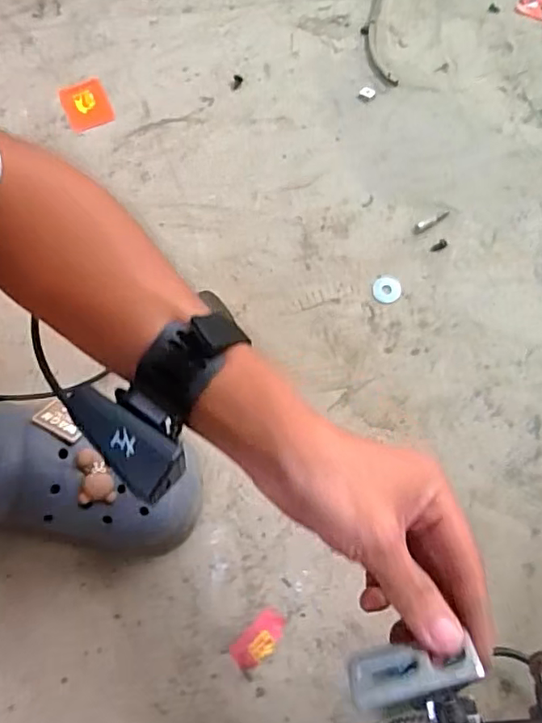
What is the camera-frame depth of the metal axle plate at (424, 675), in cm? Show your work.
Edges: (349, 689), (479, 656)
Actual size parallel to the image plane ≈ 6.1 cm
Size in pixels = √((479 − 349)² + (689 − 656)²) = 134 px
Focal length ≈ 570 px
Distance from the camera = focal length × actual size / size in pixels = 570 × 6.1 / 134 = 25.9 cm
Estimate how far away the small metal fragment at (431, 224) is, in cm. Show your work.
Edges: (412, 232), (449, 213)
Actual size parallel to the image plane ≈ 4.4 cm
Size in pixels = √((449 − 412)² + (232 − 213)²) = 42 px
Distance from the camera = focal length × actual size / size in pixels = 570 × 4.4 / 42 = 59.7 cm
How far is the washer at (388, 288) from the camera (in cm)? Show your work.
Edges: (371, 290), (402, 290)
Actual size parallel to the image plane ≈ 3.1 cm
Size in pixels = 402 − 371 = 31 px
Distance from the camera = focal length × actual size / size in pixels = 570 × 3.1 / 31 = 57.0 cm
